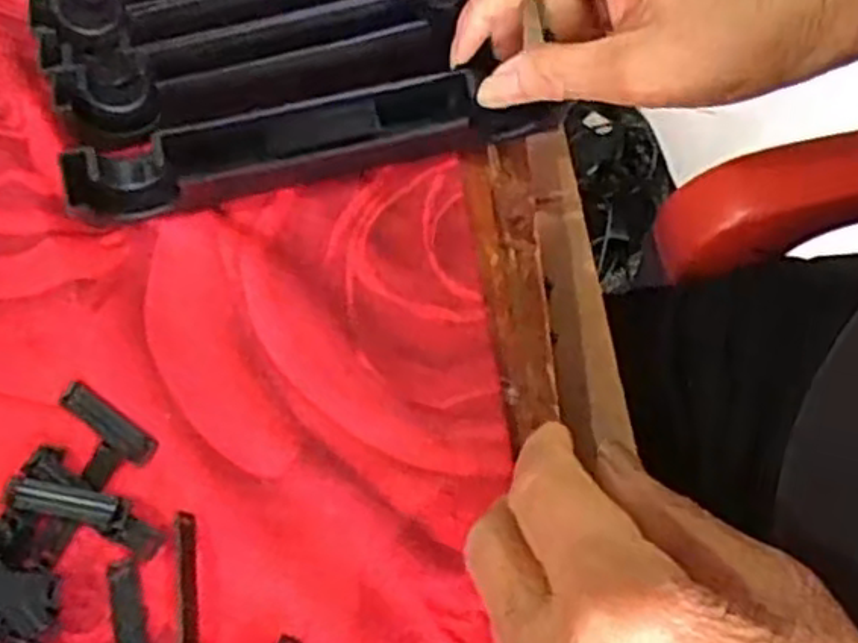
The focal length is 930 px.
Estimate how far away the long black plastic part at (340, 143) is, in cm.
37.5
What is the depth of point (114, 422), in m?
0.330
